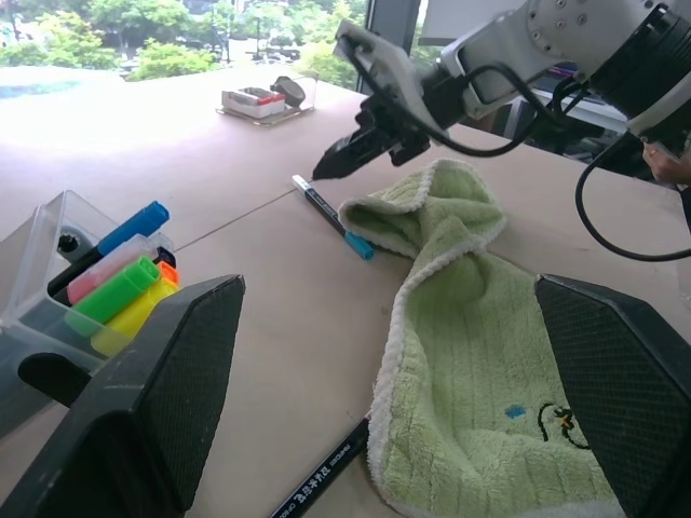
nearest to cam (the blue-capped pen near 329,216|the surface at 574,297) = The surface at 574,297.
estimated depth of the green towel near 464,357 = 26.4 centimetres.
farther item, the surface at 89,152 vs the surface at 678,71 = The surface at 89,152.
